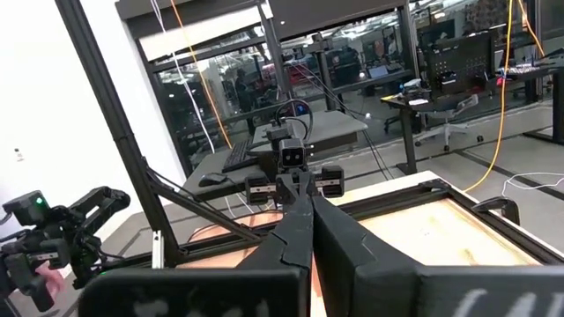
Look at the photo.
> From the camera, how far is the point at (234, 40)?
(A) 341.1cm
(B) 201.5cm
(A)
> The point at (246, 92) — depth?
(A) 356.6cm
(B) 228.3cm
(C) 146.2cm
(A)
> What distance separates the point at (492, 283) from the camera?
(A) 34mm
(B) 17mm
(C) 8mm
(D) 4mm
(A)
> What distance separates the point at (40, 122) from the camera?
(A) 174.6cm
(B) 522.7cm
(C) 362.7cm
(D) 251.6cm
(D)
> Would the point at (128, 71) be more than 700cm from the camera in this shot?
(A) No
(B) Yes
(A)
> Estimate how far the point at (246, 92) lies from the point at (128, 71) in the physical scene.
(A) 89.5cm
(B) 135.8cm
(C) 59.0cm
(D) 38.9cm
(B)
